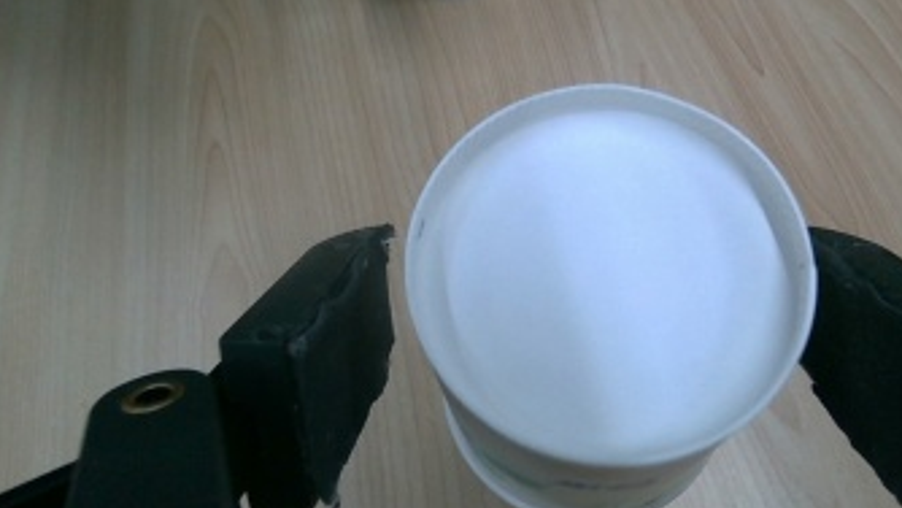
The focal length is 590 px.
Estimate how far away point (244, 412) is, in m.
0.069
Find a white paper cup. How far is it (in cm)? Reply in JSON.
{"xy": [611, 276], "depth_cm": 9.4}
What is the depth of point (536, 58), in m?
0.312
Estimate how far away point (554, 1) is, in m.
0.328
